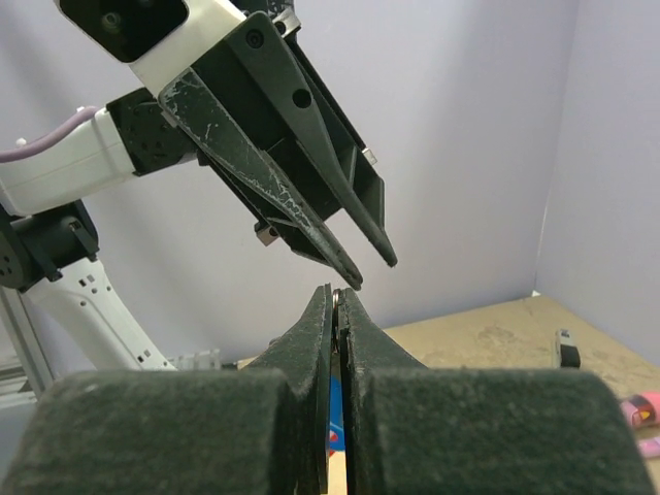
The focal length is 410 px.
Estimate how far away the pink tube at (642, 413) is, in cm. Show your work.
Physical size ≈ 4.2 cm
Edge pixels: (639, 394), (644, 425)
Apparent size = √((644 − 639)² + (425 − 394)²) = 31 px
Distance = focal length × physical size / apparent size = 410 × 4.2 / 31 = 55.5 cm
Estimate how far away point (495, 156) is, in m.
0.821
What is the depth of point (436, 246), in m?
0.865
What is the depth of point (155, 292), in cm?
73.5
